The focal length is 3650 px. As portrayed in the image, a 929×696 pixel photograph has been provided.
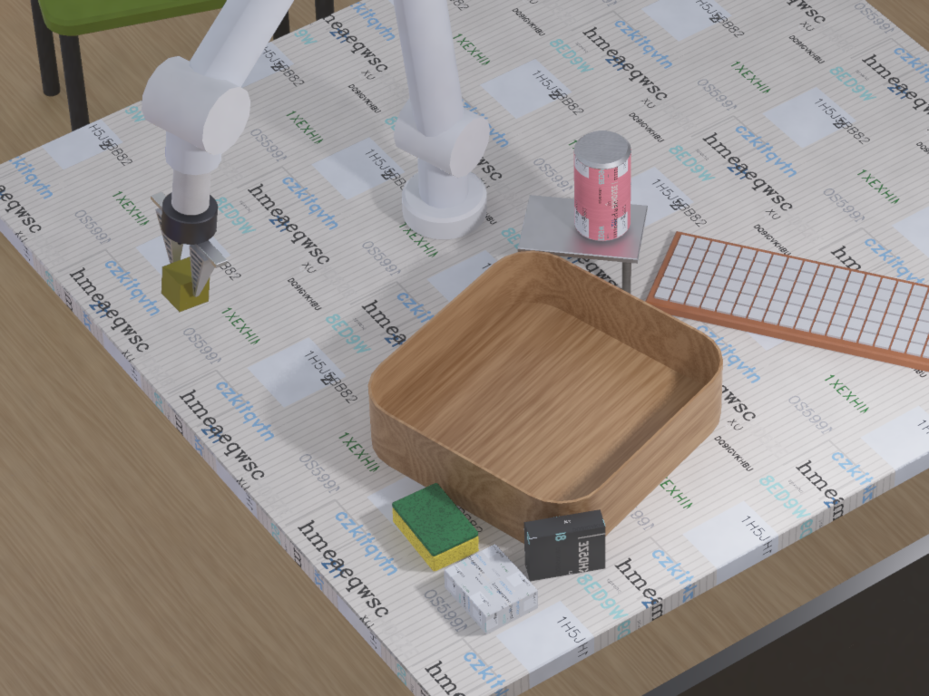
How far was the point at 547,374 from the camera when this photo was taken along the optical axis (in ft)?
13.825

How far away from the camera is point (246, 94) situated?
3.831 meters

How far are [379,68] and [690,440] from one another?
77.1 cm

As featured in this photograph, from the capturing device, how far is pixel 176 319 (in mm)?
4298

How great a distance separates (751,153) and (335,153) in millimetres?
513

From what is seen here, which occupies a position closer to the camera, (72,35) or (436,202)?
(436,202)

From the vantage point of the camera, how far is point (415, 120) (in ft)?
14.068

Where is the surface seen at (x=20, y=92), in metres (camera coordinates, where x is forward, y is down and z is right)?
(5.847, -0.410, -0.712)

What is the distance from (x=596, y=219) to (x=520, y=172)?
24.9 cm

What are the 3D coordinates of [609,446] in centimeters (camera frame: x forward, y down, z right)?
(413.1, 11.2, 16.4)

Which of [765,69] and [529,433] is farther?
[765,69]

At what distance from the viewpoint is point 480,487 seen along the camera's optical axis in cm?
402.3

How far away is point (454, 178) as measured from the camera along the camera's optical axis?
434.3cm

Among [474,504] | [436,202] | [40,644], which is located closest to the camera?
[474,504]

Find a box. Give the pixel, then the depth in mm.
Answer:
(491, 589), 3946 mm

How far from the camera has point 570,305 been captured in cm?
427.3

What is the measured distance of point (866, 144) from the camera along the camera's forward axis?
448.6 cm

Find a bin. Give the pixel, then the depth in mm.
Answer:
[545, 396], 4189 mm

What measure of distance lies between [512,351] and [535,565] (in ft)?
1.166
